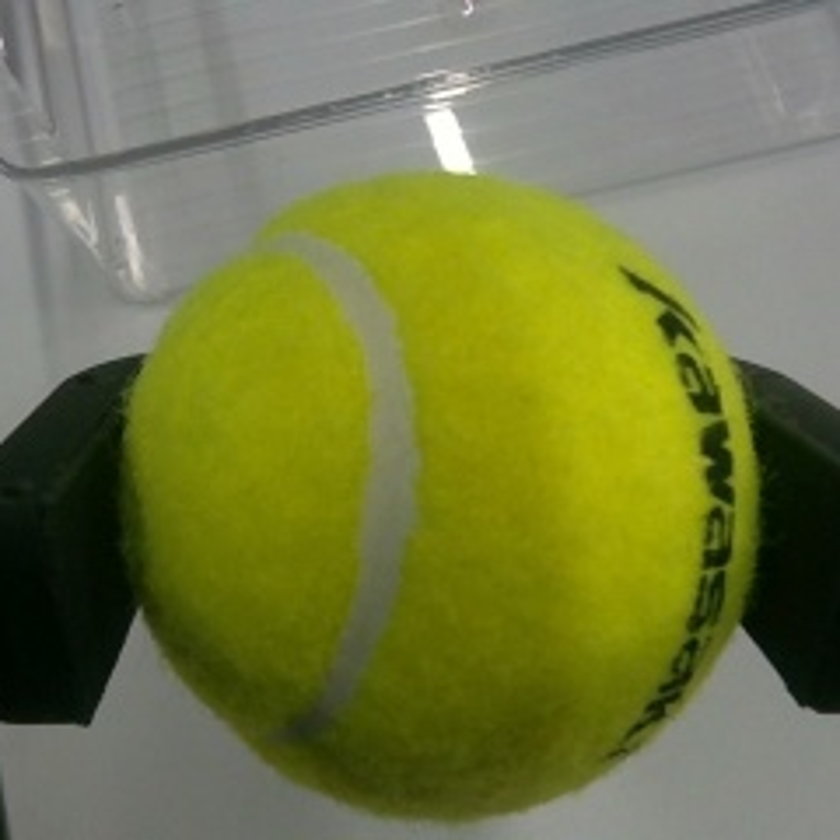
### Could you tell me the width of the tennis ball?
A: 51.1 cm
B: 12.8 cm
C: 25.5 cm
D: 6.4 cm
D: 6.4 cm

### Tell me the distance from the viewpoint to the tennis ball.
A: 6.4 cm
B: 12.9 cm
A: 6.4 cm

